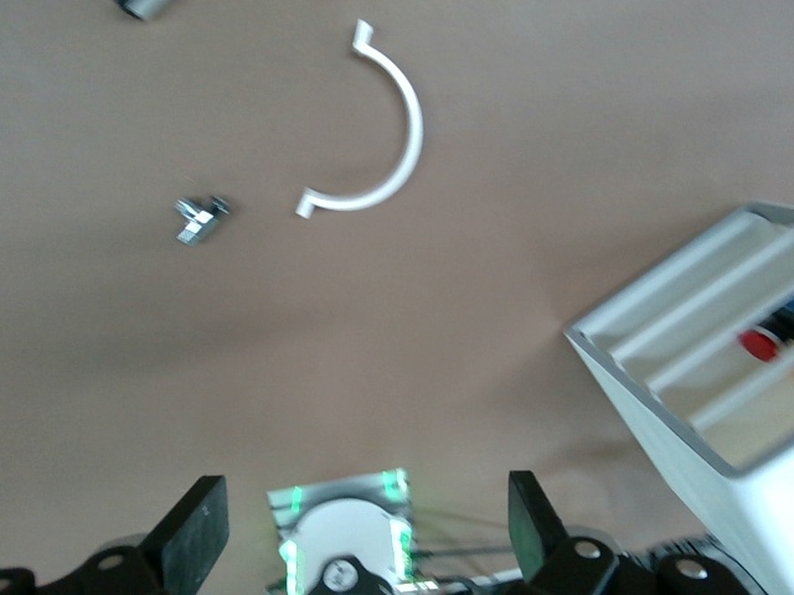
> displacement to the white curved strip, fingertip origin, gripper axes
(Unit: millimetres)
Left 81 millimetres, up 140 millimetres and forward 349 millimetres.
